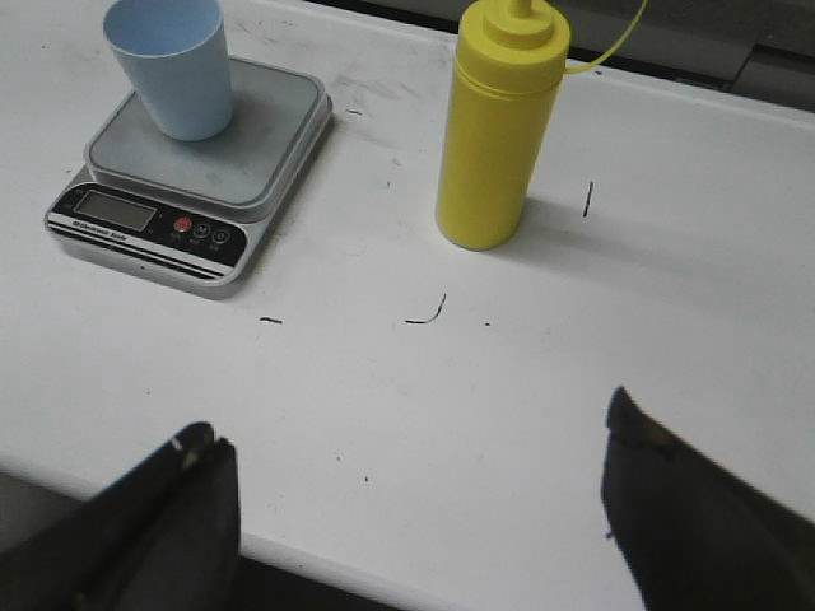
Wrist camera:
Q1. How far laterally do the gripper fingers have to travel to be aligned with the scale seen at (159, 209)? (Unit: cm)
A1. left 17.8

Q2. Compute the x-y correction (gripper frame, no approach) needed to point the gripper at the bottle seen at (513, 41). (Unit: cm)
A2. right 5.2, up 7.7

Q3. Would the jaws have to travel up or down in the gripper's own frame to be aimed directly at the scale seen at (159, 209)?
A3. down

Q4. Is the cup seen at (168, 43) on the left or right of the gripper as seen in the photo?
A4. left

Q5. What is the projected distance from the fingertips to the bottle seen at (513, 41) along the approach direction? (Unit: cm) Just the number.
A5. 25.5

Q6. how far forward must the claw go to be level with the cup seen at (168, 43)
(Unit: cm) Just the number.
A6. 37.3

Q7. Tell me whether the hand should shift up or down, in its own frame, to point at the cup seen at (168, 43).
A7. up

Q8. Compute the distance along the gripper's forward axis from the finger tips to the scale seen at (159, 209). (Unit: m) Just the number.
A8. 0.338

